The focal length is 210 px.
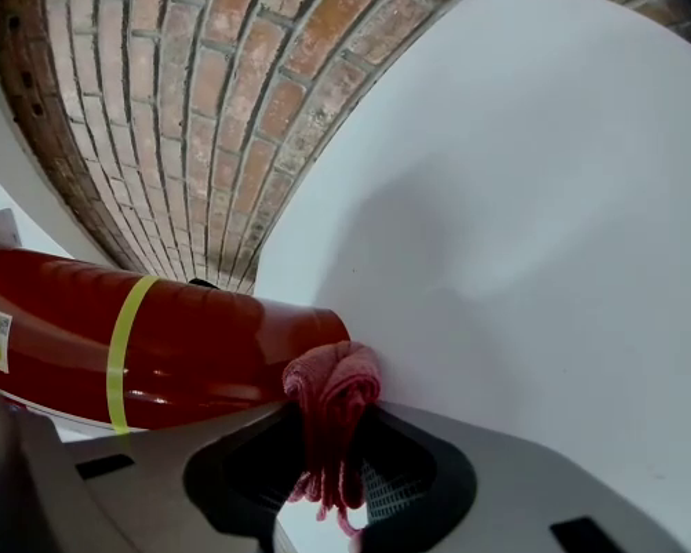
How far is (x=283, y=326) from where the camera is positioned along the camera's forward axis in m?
0.135

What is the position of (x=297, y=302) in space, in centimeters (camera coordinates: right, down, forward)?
(-6.4, 3.5, 27.2)

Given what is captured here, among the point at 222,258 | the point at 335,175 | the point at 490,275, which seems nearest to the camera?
the point at 490,275

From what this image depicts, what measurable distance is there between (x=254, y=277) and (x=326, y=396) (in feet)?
3.122

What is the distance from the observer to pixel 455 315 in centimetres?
9.5

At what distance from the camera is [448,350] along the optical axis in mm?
92

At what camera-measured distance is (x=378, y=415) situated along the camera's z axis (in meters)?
0.077

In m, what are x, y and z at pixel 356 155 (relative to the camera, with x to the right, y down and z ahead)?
(0.014, -0.143, 0.231)

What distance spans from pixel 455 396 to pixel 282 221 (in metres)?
0.494

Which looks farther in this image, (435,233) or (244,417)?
(435,233)

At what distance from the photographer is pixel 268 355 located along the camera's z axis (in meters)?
0.120

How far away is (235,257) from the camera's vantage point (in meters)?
0.747

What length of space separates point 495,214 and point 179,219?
0.722 m

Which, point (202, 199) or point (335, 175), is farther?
point (202, 199)

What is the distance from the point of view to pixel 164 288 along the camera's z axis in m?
0.104

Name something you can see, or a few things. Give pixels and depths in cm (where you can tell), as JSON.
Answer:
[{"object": "flat white worktop", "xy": [559, 210]}, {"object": "narrow yellow band", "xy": [117, 346]}, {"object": "glossy red cylindrical fire extinguisher", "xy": [173, 341], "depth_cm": 8.6}, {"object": "bunched pink-red woven cloth", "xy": [331, 384], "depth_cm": 8.9}]

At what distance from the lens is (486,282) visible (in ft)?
0.284

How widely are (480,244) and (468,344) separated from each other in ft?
0.156
